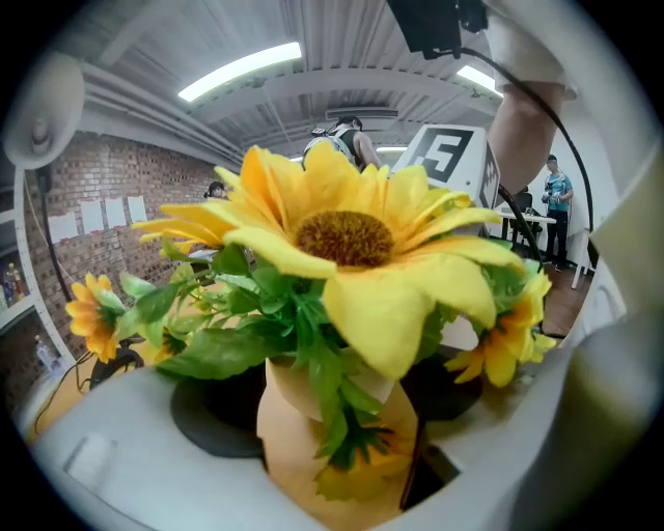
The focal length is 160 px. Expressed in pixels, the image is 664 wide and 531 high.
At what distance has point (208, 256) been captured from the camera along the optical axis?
5.205 feet

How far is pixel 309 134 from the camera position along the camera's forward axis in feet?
8.925

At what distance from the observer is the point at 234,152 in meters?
2.534
